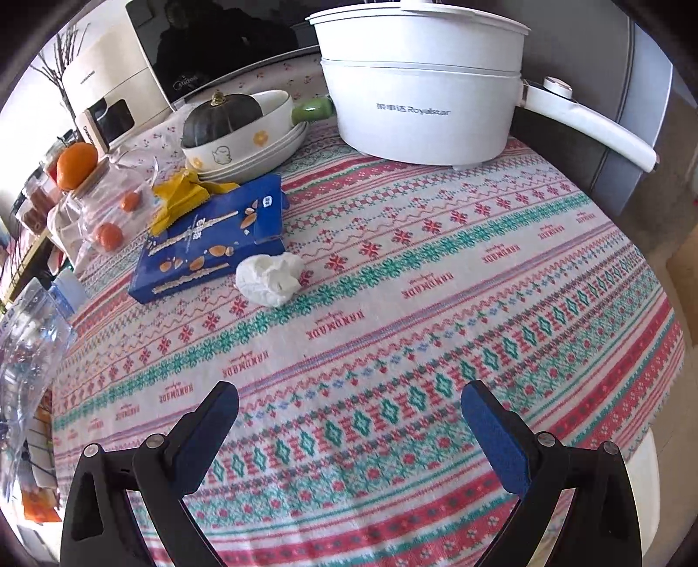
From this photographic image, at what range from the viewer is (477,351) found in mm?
154

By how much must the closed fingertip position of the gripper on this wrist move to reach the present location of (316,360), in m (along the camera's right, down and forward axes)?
(-0.023, -0.002, 0.040)

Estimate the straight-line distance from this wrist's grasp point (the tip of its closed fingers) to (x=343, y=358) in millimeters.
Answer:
39

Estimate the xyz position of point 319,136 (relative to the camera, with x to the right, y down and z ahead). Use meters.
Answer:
(-0.042, -0.229, 0.308)

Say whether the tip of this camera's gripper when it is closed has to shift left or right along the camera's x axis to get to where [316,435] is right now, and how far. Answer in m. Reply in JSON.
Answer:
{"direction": "left", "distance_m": 0.022}

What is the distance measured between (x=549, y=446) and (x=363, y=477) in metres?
0.105

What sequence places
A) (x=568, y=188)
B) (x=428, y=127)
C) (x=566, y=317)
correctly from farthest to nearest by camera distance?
1. (x=568, y=188)
2. (x=428, y=127)
3. (x=566, y=317)

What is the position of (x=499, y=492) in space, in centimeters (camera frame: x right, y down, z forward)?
(8.6, 10.7, 11.0)

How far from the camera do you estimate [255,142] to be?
9.08 inches

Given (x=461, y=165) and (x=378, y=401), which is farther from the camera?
(x=461, y=165)

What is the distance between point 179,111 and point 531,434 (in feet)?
1.848

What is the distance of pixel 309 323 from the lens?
18.3 cm

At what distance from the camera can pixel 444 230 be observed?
0.205 meters

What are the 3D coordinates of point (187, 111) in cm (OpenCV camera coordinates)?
(-27.4, -32.8, 29.6)

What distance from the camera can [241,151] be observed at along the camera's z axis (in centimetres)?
23.1

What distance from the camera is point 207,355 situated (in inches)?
7.23

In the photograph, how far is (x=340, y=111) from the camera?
0.229 m

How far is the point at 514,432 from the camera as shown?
0.225 ft

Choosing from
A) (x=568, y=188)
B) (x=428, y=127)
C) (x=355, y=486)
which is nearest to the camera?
(x=355, y=486)

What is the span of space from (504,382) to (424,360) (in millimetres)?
54

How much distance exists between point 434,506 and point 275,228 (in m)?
0.219

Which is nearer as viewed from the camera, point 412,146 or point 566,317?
point 566,317

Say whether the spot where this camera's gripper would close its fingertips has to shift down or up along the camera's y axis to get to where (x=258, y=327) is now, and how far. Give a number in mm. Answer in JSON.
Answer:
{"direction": "up", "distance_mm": 22}

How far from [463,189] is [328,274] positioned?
158mm

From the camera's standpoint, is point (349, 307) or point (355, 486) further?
point (349, 307)

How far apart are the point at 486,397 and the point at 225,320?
18.6cm

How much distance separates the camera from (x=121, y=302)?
0.760ft
